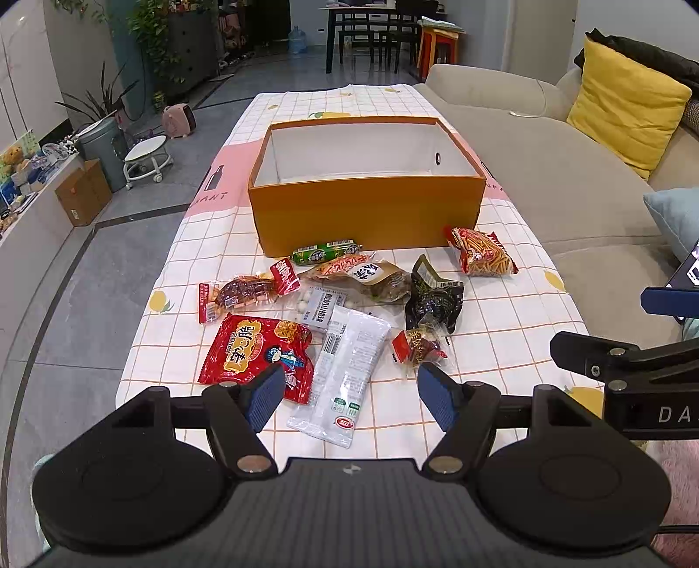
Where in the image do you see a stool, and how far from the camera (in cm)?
[146, 157], 129.2 cm

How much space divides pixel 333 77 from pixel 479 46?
1.413m

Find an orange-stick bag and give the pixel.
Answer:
(480, 258)

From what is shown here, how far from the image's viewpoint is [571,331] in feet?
1.149

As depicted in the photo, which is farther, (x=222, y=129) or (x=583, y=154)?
(x=222, y=129)

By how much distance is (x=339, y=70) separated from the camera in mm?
2861

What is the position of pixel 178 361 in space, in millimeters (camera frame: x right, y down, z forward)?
(-201, 80, 336)

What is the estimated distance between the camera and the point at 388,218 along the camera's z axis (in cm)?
40.2

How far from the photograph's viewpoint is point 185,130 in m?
1.753

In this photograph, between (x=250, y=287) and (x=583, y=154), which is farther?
(x=583, y=154)

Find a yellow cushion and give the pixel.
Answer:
(629, 109)

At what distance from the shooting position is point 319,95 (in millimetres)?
935

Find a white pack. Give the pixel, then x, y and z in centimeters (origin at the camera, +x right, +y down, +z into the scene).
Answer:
(349, 372), at (-0.1, 7.6, 31.0)

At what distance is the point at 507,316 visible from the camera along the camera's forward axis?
36.9cm

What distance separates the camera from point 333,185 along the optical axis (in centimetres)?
35.6

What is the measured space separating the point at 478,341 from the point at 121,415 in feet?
1.144

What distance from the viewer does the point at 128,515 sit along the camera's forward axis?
3.7 cm

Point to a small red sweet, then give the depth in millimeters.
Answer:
(416, 344), 311 millimeters

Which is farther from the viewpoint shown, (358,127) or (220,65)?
(220,65)

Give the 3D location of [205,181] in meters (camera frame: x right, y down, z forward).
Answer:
(-0.295, -0.226, 0.588)

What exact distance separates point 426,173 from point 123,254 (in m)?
1.149

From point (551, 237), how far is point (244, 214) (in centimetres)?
52.3

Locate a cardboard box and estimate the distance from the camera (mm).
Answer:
(83, 192), 1141 mm
